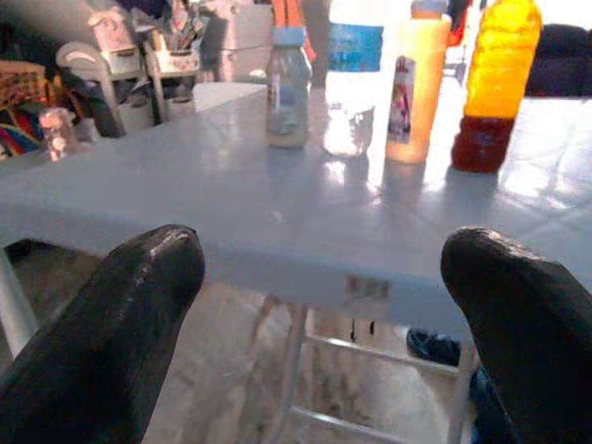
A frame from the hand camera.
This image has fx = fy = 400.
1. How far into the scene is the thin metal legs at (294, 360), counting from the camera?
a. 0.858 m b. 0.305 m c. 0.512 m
a
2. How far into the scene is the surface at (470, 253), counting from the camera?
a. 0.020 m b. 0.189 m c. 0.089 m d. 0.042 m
c
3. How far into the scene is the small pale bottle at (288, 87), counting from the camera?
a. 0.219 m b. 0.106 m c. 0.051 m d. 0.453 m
d
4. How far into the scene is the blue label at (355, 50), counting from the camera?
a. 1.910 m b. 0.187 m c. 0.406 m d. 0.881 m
c
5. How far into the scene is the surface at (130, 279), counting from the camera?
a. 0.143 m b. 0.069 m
b
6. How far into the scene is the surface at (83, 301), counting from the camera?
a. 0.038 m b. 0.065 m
b
